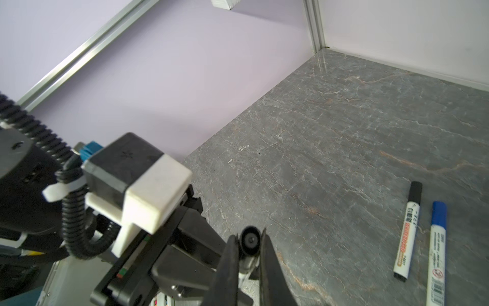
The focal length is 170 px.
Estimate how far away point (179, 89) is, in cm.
55.6
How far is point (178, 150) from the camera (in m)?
0.673
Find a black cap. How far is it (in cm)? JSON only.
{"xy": [416, 186], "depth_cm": 26.7}
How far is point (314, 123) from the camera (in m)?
0.448
